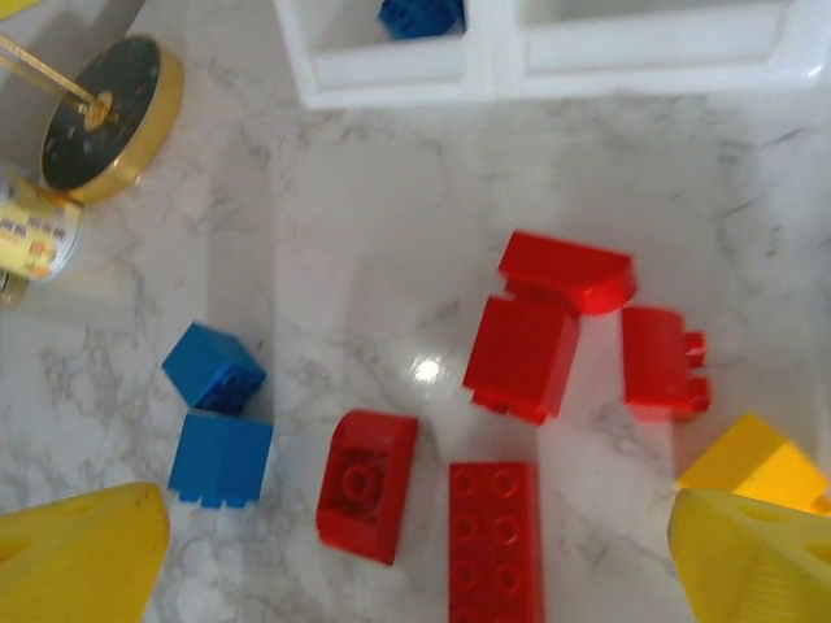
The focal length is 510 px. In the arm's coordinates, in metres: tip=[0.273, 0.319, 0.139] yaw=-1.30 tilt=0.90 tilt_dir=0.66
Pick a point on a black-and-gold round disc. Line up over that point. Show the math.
Black-and-gold round disc: pixel (91, 161)
Spot straight below the gripper: (561, 517)
Error right in the image ≈ -0.339 m
Error up in the image ≈ 0.266 m
Image right, in the arm's axes = (cos(yaw), sin(yaw)) = (cos(-1.30), sin(-1.30)) = (0.267, -0.964)
Image up, in the arm's axes = (-sin(yaw), cos(yaw)) = (0.964, 0.267)
Move = error right × image right + error up × image up = -0.339 × (0.267, -0.964) + 0.266 × (0.964, 0.267) = (0.166, 0.398) m
New position = tip + move = (0.273, 0.319) + (0.166, 0.398) = (0.439, 0.717) m
Distance to move = √(0.166² + 0.398²) = 0.431 m
Already lined up (within 0.02 m)? 0.431 ≥ 0.02, so no
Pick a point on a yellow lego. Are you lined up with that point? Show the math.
Yellow lego: pixel (755, 461)
Spot straight below the gripper: (561, 517)
Error right in the image ≈ 0.064 m
Error up in the image ≈ 0.015 m
Image right, in the arm's axes = (cos(yaw), sin(yaw)) = (cos(-1.30), sin(-1.30)) = (0.267, -0.964)
Image up, in the arm's axes = (-sin(yaw), cos(yaw)) = (0.964, 0.267)
Move = error right × image right + error up × image up = 0.064 × (0.267, -0.964) + 0.015 × (0.964, 0.267) = (0.032, -0.058) m
New position = tip + move = (0.273, 0.319) + (0.032, -0.058) = (0.305, 0.261) m
Distance to move = √(0.032² + (-0.058)²) = 0.066 m
Lined up (within 0.02 m)? 0.066 ≥ 0.02, so no
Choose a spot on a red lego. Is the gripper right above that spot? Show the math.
Red lego: pixel (370, 451)
Spot straight below the gripper: (561, 517)
Error right in the image ≈ -0.073 m
Error up in the image ≈ 0.026 m
Image right, in the arm's axes = (cos(yaw), sin(yaw)) = (cos(-1.30), sin(-1.30)) = (0.267, -0.964)
Image up, in the arm's axes = (-sin(yaw), cos(yaw)) = (0.964, 0.267)
Move = error right × image right + error up × image up = -0.073 × (0.267, -0.964) + 0.026 × (0.964, 0.267) = (0.006, 0.077) m
New position = tip + move = (0.273, 0.319) + (0.006, 0.077) = (0.279, 0.396) m
Distance to move = √(0.006² + 0.077²) = 0.077 m
Lined up (within 0.02 m)? 0.077 ≥ 0.02, so no
